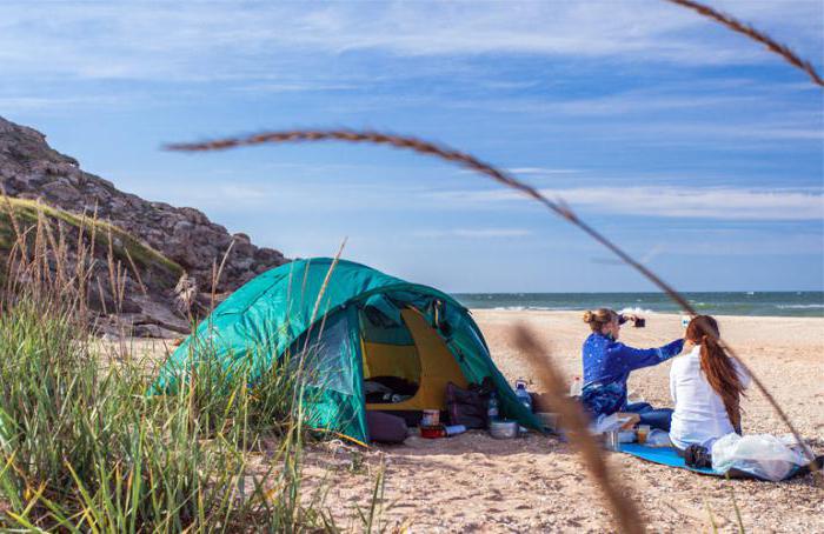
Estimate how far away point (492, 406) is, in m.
7.691
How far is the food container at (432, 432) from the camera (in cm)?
718.4
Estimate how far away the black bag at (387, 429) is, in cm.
669.5
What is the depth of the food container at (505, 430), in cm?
728.9
